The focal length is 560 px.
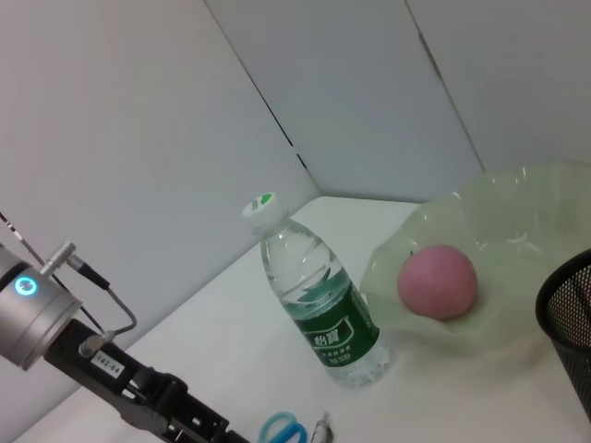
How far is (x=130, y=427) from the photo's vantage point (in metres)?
0.624

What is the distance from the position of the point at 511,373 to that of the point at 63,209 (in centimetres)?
61.8

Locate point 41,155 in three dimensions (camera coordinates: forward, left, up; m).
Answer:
(0.753, 0.348, 0.090)

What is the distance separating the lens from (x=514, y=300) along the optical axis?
371 mm

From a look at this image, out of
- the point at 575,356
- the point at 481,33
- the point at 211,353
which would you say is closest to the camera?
the point at 575,356

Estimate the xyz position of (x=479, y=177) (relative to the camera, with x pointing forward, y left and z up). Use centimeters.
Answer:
(54.7, -17.3, 4.4)

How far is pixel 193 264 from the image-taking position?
2.860 ft

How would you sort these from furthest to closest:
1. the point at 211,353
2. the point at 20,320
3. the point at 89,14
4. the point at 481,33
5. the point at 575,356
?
1. the point at 89,14
2. the point at 211,353
3. the point at 481,33
4. the point at 20,320
5. the point at 575,356

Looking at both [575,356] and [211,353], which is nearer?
[575,356]

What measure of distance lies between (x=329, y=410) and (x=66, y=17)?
611 mm

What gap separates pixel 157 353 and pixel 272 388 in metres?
0.270

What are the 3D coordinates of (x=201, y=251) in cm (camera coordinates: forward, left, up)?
(87.6, 15.7, -4.5)

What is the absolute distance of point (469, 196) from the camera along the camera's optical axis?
54.7 centimetres

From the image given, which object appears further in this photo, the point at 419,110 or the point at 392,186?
the point at 392,186

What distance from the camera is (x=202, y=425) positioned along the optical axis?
41.0cm

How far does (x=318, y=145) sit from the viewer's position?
85.0 cm

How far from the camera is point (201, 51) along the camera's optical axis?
2.756ft

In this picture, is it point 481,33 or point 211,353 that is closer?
point 481,33

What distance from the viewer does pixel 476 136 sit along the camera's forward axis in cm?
55.6

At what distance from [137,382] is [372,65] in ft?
1.334

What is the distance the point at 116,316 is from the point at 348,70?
0.484 metres

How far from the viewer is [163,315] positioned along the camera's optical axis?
0.856 metres

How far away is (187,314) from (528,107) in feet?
1.777
